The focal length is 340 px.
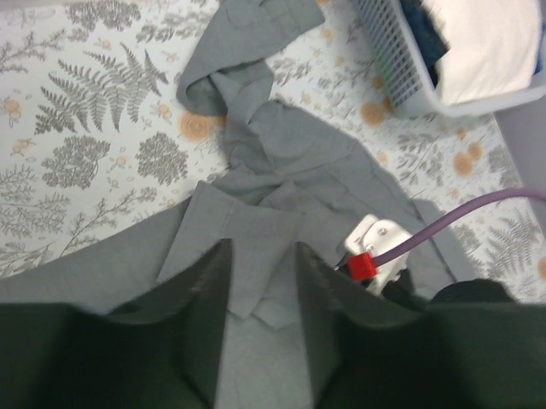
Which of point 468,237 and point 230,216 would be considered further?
point 468,237

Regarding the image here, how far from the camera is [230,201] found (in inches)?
14.31

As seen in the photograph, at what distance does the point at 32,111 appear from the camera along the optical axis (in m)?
0.355

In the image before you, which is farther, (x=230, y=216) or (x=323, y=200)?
(x=323, y=200)

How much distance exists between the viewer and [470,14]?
435 mm

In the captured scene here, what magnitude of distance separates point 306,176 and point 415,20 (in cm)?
23.0

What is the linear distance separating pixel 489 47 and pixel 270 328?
1.515ft

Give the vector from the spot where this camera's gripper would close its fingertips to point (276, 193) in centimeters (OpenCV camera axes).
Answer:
(1.4, -3.5, 25.2)

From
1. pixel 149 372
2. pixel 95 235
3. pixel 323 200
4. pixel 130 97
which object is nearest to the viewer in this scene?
pixel 149 372

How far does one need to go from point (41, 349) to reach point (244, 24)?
1.593 feet

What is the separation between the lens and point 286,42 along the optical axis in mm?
467

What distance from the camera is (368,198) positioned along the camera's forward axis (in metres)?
0.460

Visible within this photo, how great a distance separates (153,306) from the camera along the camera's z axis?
75mm

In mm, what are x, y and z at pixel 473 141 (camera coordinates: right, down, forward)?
(348, -112, 557)

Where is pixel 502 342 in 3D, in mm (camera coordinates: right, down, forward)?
(22, 13, 31)

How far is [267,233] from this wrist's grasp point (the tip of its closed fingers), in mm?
233

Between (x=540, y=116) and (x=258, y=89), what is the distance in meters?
0.503

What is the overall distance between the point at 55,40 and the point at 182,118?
162mm

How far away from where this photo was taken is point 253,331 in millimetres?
388

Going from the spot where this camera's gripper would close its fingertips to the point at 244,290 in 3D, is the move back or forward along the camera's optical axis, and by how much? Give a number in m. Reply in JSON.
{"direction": "forward", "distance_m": 0.228}

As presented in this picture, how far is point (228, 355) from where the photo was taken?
0.375 metres

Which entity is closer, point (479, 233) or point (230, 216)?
point (230, 216)

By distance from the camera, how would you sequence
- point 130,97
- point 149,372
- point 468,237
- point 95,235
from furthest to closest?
point 468,237
point 130,97
point 95,235
point 149,372

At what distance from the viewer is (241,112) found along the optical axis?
1.193ft

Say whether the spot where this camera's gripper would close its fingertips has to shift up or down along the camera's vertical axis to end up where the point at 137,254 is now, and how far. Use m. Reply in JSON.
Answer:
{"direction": "down", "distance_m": 0.033}

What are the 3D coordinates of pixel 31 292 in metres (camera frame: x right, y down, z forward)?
(-0.234, 0.085, 0.328)

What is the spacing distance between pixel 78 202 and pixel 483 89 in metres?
0.528
